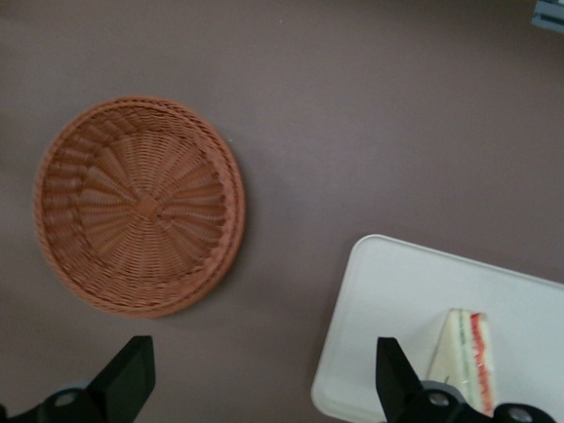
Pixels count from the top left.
Query: Camera-to-point (48, 219) range?
Result: 20.8 in
Query: Camera-to-point (388, 375) range?
Result: 4.8 in
Query: Camera-to-point (406, 257) range?
Result: 20.4 in
